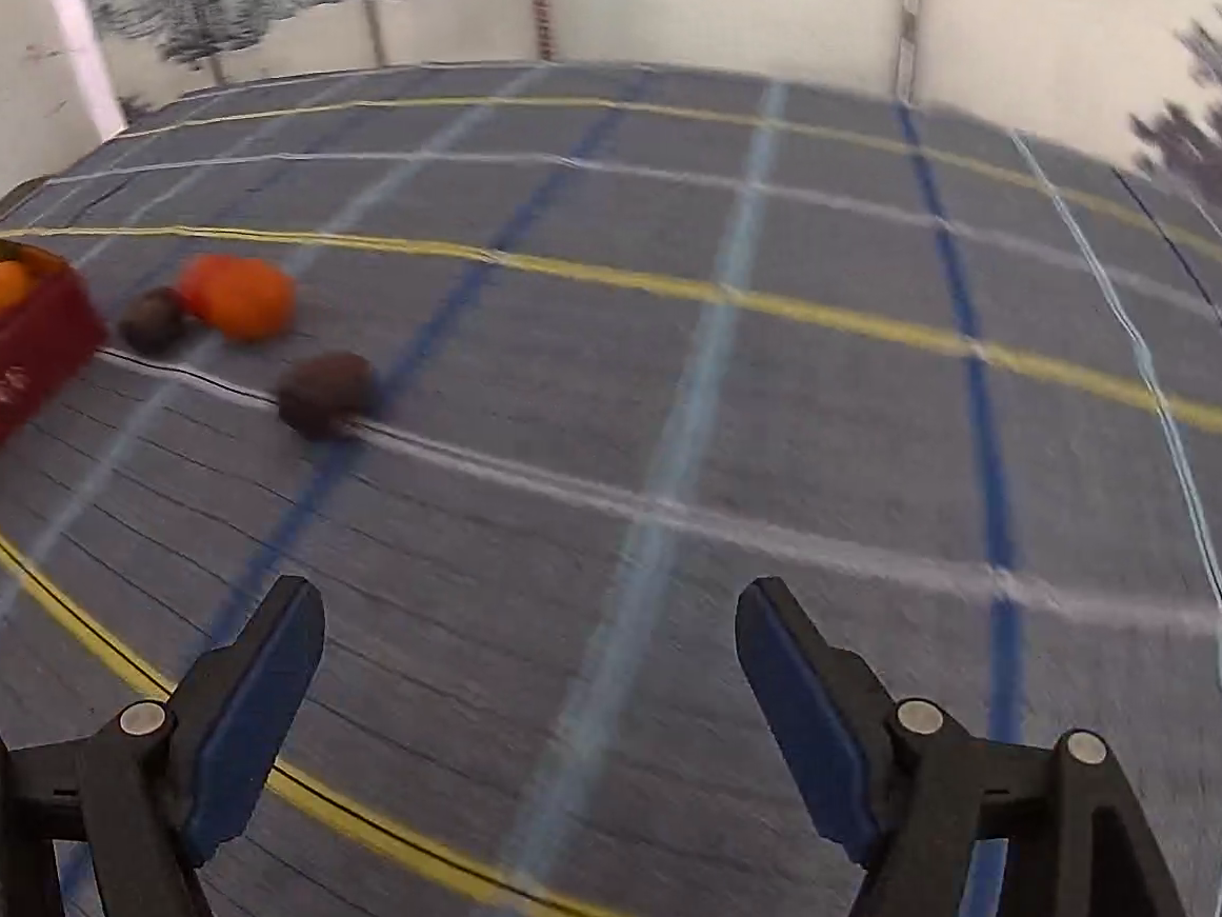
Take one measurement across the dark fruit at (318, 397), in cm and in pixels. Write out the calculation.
Physical size ~ 3.4 cm
Edge pixels: (277, 406), (375, 386)
Apparent size = sqrt((375 - 277)**2 + (406 - 386)**2) = 100 px
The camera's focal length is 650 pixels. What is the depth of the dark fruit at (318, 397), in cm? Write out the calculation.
Distance = focal length * physical size / apparent size = 650 * 3.4 / 100 = 22.1 cm
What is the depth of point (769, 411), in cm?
20.3
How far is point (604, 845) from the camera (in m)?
0.118
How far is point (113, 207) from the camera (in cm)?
43.8
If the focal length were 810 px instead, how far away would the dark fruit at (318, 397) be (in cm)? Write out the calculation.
Distance = focal length * physical size / apparent size = 810 * 3.4 / 100 = 27.5 cm
